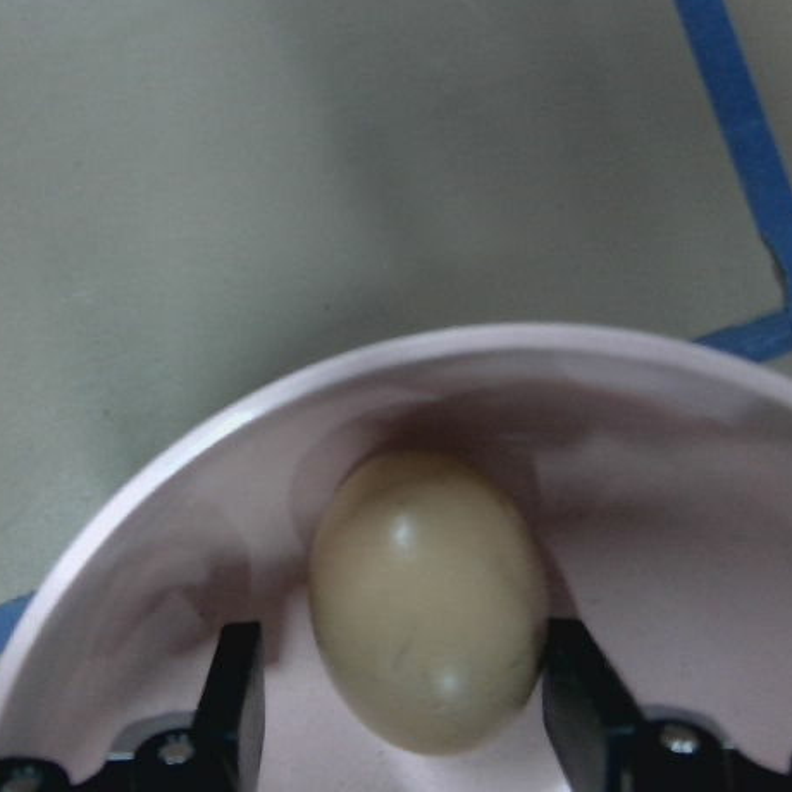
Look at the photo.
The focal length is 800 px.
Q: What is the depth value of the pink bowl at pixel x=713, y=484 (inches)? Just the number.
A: 6.3
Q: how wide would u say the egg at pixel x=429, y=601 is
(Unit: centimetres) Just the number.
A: 4.5
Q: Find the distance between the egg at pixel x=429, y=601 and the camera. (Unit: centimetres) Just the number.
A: 14.0
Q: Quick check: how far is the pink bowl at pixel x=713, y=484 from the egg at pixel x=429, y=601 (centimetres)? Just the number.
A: 6.5
